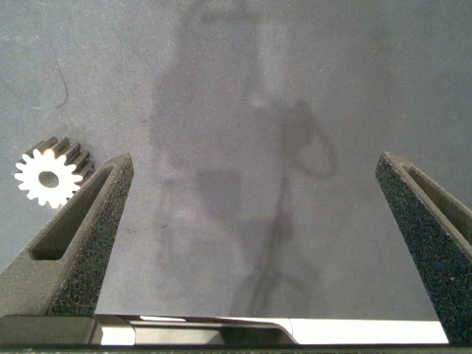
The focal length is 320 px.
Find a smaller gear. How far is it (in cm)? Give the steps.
Position in the image: (56, 166)
Edges: (28, 197), (76, 143)
Apparent size = √((76 - 28)² + (197 - 143)²) = 72 px
Physical size ≈ 5.6 cm
Depth = focal length · physical size / apparent size = 320 · 5.6 / 72 = 24.9 cm
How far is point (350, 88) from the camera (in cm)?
25.2
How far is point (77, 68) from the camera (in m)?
0.237
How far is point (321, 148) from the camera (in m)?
0.275
